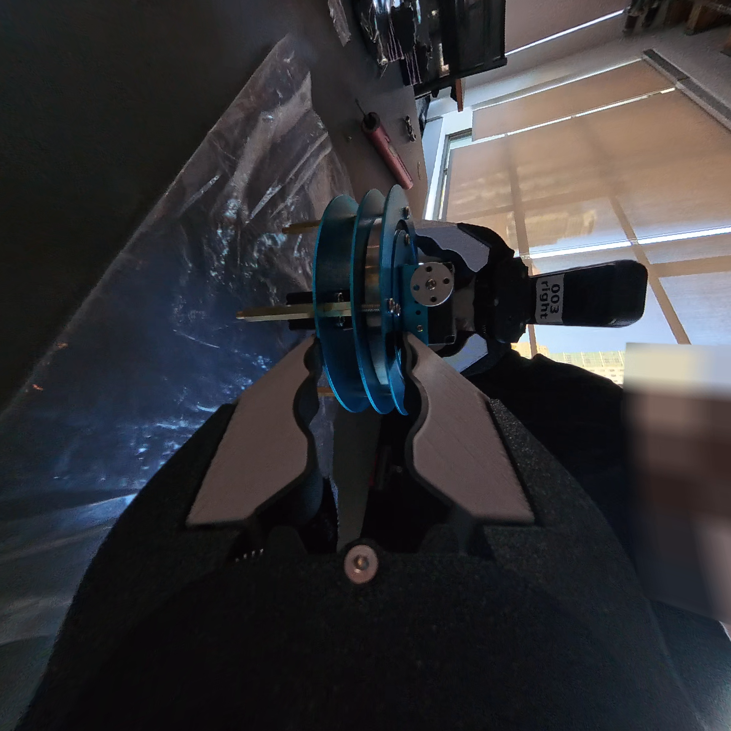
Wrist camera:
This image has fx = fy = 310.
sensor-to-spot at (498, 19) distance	60 in
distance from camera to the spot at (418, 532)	14 in
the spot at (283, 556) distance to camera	2 in
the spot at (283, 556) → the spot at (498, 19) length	94 in
